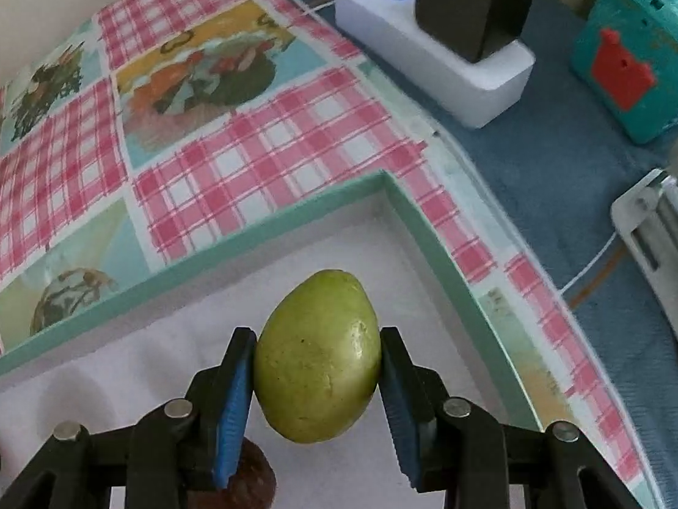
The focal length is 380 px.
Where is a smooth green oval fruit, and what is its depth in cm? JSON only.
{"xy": [319, 350], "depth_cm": 9.8}
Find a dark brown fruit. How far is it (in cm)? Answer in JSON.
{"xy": [244, 501], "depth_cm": 9.8}
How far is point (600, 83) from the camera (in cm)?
15.6
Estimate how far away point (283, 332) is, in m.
0.103
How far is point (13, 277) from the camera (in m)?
0.166
